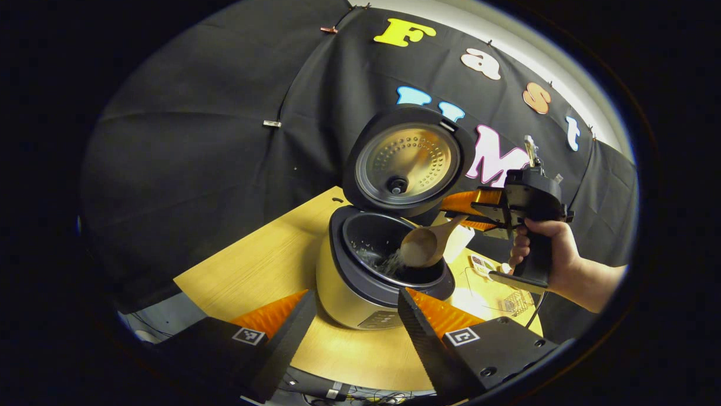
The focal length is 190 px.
Could you estimate how far the wooden table located at [257, 268] is from the camera?
Answer:
310 millimetres
What depth would a depth sensor at the camera report for point [431, 180]?
Answer:
371 millimetres
Guess how far point [400, 139] is from the lens.
Answer:
295 millimetres
camera-to-point [228, 265] minus camera-to-rice cooker located at [369, 274]?
Answer:
50 millimetres
How much distance separates the camera from point [294, 135]?
Answer:
795 millimetres
Give the depth of point [393, 110] relative to the camera.
Answer:
243 millimetres
What's the range from the camera to point [458, 187]?
Answer:
799 millimetres
